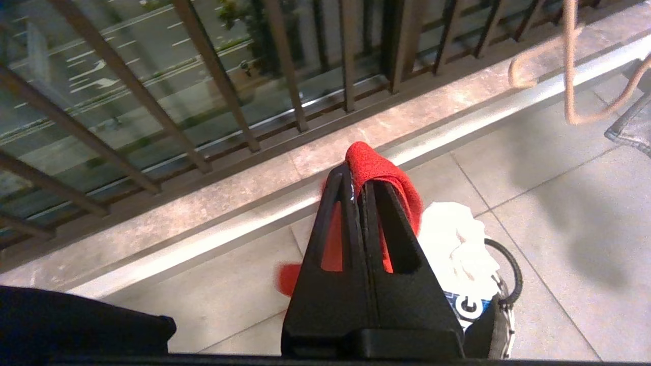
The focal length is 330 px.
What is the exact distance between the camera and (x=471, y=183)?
1111mm

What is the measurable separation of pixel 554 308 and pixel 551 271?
0.351ft

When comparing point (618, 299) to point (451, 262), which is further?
point (618, 299)

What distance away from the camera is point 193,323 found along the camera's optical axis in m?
1.025

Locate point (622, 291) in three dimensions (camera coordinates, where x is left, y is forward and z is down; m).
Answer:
(-0.870, 0.962, 0.306)

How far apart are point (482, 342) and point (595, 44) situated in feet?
2.831

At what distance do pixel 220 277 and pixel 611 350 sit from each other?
1.145 metres

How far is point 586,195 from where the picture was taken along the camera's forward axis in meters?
1.077

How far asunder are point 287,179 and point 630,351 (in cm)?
103.9

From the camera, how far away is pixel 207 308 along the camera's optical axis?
1041 millimetres

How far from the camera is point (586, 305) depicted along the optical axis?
3.118ft

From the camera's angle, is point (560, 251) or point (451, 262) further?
point (560, 251)

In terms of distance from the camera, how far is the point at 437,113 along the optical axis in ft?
2.979

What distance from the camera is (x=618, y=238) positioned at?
1021 mm

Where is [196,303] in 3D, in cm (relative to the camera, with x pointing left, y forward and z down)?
(40.7, 104.8, 36.9)

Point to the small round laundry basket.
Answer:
(500,284)

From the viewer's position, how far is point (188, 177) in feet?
2.861
